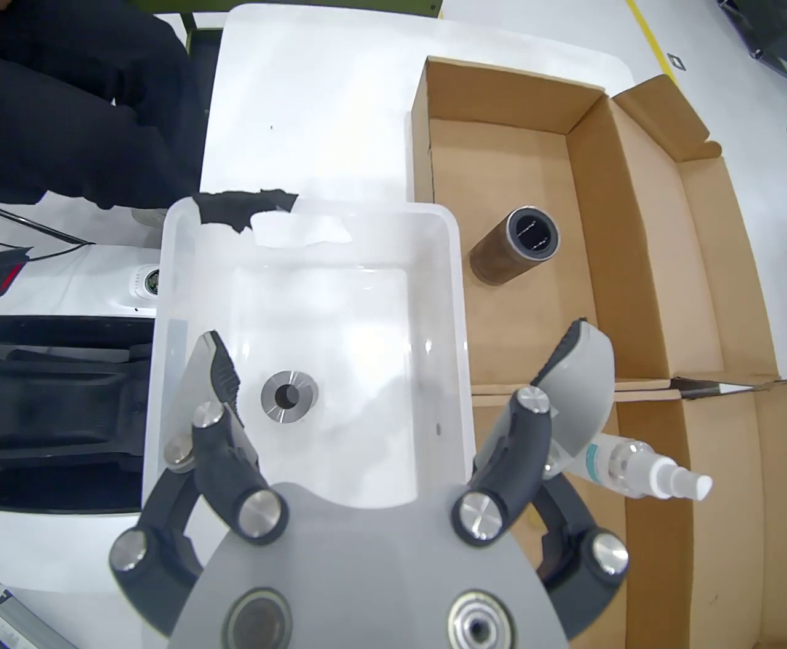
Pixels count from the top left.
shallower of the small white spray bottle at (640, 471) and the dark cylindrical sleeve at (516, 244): small white spray bottle
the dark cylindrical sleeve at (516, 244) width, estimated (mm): 51
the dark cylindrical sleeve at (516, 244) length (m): 0.084
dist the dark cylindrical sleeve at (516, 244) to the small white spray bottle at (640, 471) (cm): 18.2
